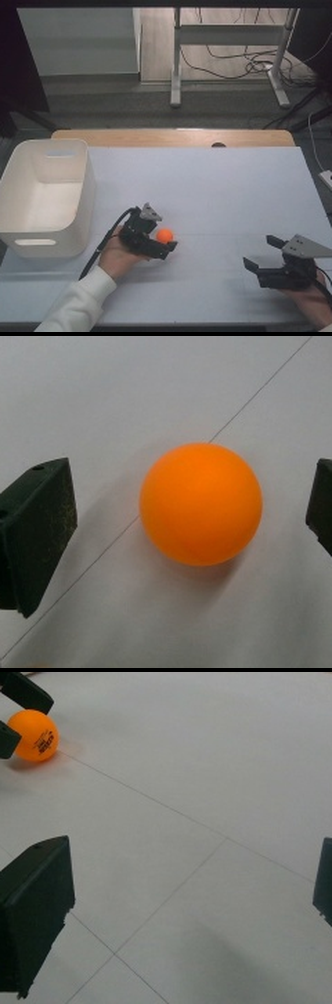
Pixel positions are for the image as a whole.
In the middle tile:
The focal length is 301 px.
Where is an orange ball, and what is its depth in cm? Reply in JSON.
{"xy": [199, 503], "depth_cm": 8.4}
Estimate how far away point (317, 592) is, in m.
0.116
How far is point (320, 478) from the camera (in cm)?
9.5
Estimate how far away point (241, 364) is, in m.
0.153
